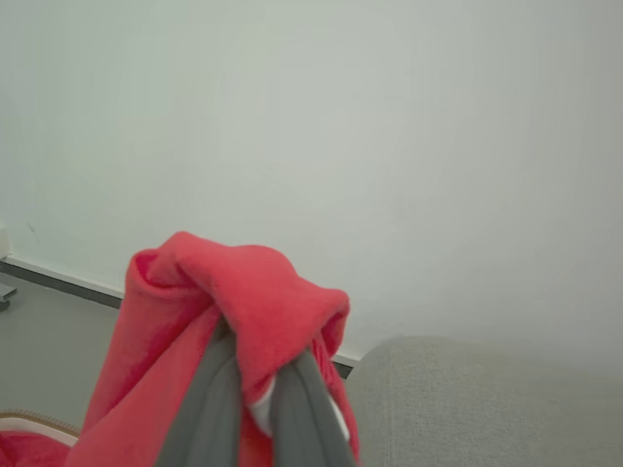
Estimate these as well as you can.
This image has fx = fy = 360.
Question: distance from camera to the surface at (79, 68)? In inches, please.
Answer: About 26.8 in

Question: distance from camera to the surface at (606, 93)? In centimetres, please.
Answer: About 55.8 cm

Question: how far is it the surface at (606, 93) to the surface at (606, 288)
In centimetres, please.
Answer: About 32.6 cm

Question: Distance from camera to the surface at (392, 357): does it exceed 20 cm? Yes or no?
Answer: Yes

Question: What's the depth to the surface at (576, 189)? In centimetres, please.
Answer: About 61.1 cm

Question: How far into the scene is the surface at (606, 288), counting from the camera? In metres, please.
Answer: About 0.658 m

